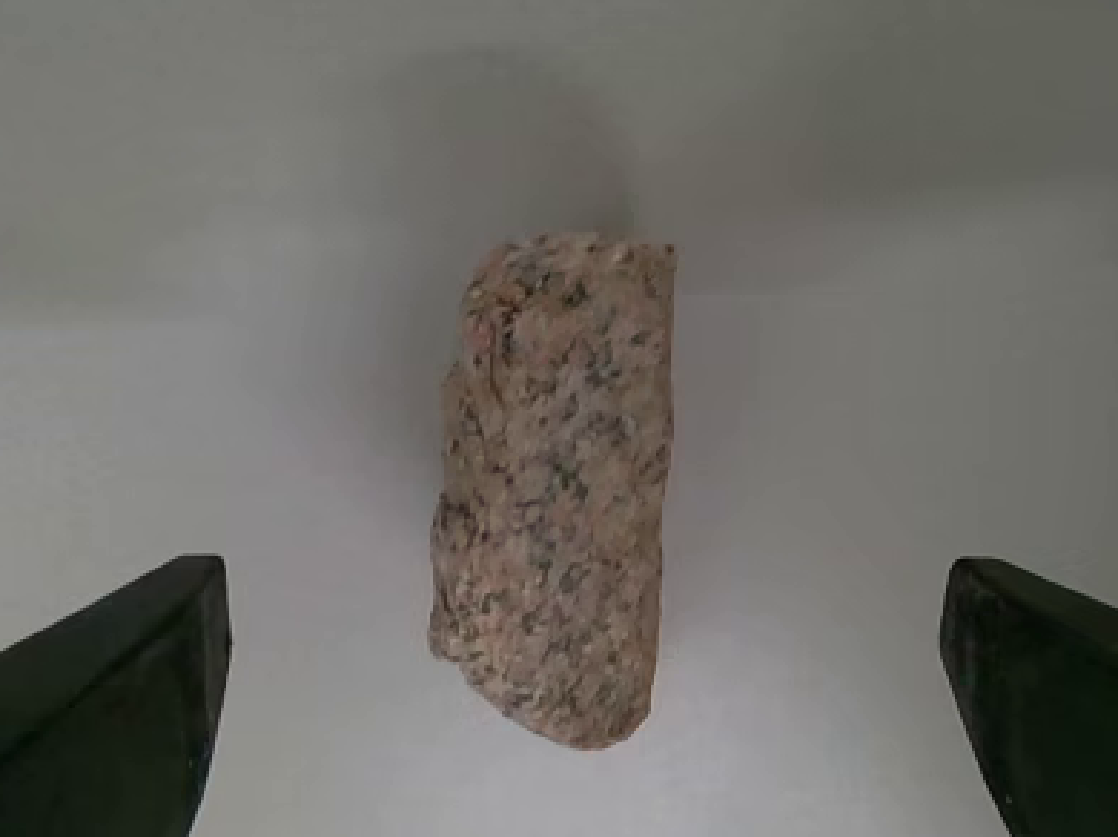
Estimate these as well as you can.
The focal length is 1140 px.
A ruler laid along the rock at (560, 379) would read about two inches.
